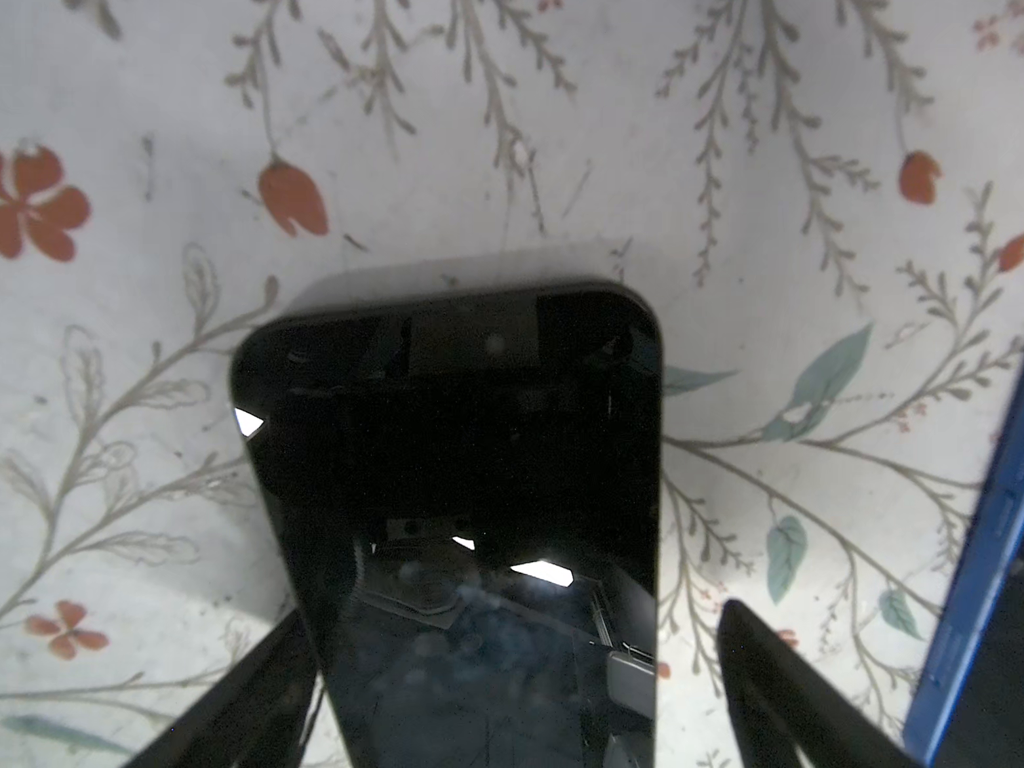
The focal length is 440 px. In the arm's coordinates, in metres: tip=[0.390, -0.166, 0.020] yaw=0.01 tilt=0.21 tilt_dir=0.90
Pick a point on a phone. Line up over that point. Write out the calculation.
Phone: at (452, 427)
Going straight down, the gripper lands at: (515, 624)
Error right in the picture: about -0.012 m
Error up in the picture: about 0.046 m
Picture right, in the arm's axes = (cos(yaw), sin(yaw)) = (cos(0.01), sin(0.01)) = (1.000, 0.010)
Picture up, in the arm's axes = (-sin(yaw), cos(yaw)) = (-0.010, 1.000)
Move = error right * picture right + error up * picture up = -0.012 * (1.000, 0.010) + 0.046 * (-0.010, 1.000) = (-0.012, 0.046) m
Goal = tip + move = (0.390, -0.166) + (-0.012, 0.046) = (0.378, -0.120) m
Distance to move = sqrt((-0.012)^2 + 0.046^2) = 0.048 m
Already lined up (within 0.02 m)? 0.048 >= 0.02, so no
